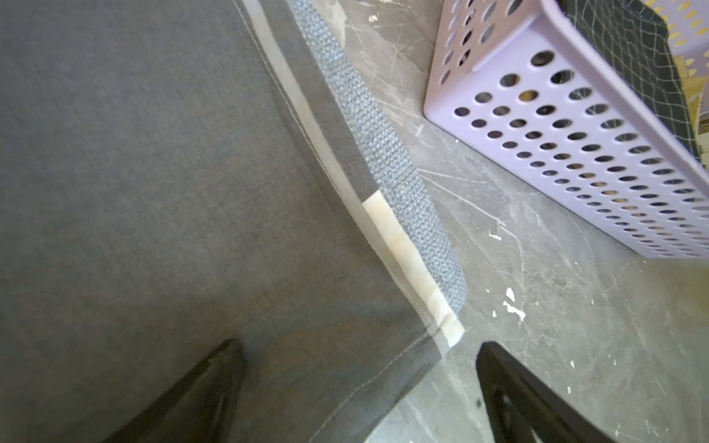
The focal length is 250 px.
### Straight-line distance, gripper fingertips to the basket at (525, 93)? I need it in centimetres. Roughly is fine. Answer in JSON.
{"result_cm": 14}

